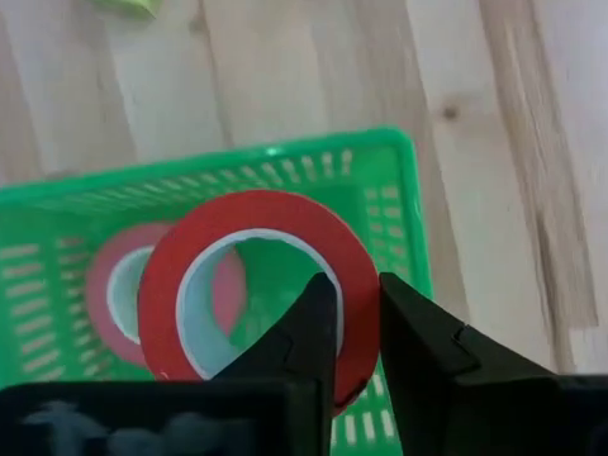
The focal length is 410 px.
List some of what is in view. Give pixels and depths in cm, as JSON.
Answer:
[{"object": "red tape roll", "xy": [253, 208], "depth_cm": 9.8}]

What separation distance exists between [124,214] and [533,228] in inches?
6.92

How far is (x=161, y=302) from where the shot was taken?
10.0cm

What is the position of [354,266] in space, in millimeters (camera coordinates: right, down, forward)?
(12, 9, 97)

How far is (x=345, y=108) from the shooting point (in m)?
0.173

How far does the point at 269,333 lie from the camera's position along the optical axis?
0.241ft

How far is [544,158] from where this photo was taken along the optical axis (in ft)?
0.549

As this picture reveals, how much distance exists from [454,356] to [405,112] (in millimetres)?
129

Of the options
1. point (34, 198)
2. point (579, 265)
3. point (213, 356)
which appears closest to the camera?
point (213, 356)

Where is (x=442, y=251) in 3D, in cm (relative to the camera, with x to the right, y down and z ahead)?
(5.9, 1.0, 17.3)

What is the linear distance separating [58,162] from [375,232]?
0.141 m

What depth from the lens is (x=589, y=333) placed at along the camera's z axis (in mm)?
170

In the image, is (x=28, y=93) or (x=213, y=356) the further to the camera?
(x=28, y=93)

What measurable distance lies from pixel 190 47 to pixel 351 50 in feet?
0.225

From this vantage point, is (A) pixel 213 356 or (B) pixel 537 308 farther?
(B) pixel 537 308

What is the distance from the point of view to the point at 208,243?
9.9 centimetres

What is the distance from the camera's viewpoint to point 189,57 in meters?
0.177

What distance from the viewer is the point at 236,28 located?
17.5 cm
